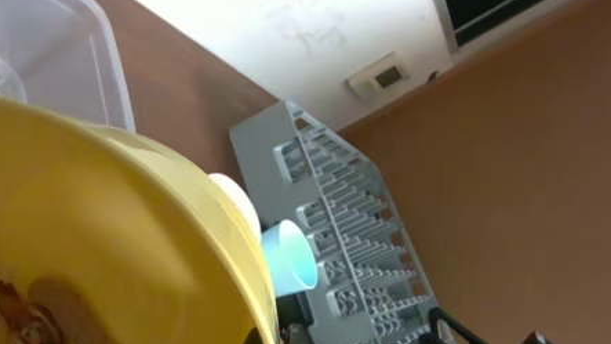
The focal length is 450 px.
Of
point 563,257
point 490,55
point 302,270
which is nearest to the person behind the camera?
point 302,270

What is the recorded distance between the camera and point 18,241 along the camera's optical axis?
0.416 ft

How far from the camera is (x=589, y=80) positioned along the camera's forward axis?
1037 millimetres

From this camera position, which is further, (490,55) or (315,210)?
(490,55)

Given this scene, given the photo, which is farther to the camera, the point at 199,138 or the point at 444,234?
the point at 444,234

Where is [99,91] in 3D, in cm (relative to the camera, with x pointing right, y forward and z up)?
(-14.1, 30.1, 5.5)

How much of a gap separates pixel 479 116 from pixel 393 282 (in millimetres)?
472

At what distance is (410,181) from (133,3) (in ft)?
2.515

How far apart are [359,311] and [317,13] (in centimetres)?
51.2

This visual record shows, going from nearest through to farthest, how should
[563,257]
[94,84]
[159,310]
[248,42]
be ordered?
[159,310], [94,84], [248,42], [563,257]

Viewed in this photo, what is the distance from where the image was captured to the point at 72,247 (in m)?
0.129

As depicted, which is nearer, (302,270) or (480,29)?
(302,270)

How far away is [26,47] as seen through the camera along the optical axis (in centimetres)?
33.5

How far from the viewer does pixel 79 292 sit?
131 mm

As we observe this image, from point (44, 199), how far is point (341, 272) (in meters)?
0.486

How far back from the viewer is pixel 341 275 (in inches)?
22.71

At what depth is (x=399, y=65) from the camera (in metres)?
1.065

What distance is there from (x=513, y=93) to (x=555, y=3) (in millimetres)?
237

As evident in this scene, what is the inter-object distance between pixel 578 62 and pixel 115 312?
46.64 inches

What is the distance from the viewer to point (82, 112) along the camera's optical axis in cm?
30.4

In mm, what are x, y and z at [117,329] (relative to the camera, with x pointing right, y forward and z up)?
(-57, 130, -47)

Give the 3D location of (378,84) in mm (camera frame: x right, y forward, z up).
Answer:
(177, 1115, 211)

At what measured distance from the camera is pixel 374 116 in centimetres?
122.6
